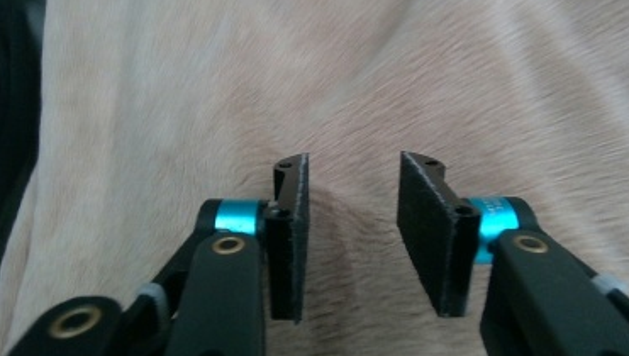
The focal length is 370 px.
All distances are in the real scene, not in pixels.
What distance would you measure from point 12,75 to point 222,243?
235 mm

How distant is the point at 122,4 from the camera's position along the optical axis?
8.36 inches

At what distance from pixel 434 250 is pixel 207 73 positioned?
0.148 meters

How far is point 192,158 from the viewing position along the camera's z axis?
17.0 centimetres

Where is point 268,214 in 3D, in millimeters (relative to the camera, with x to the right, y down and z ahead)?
(-10, 8, 79)

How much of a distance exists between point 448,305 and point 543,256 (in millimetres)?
24

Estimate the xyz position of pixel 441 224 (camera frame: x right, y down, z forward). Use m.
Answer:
(0.028, 0.010, 0.080)

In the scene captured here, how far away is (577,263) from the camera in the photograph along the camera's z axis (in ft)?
0.236

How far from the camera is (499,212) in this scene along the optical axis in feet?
0.262

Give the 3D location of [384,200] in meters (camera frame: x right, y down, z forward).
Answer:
(0.029, 0.010, 0.155)

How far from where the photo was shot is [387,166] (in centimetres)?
15.7

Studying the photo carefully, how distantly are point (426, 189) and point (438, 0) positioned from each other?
13.4 cm

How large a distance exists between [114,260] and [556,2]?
237 mm

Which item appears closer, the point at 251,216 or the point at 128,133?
the point at 251,216

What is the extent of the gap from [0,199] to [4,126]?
4.2 cm

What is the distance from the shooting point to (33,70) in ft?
0.773

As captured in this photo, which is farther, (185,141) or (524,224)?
(185,141)

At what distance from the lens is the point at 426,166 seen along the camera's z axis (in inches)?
3.83

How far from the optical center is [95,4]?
215 mm

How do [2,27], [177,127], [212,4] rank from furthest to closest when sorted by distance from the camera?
[2,27] → [212,4] → [177,127]

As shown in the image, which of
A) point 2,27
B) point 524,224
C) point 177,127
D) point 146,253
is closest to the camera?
point 524,224

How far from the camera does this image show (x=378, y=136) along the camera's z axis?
0.524 feet

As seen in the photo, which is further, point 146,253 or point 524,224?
point 146,253
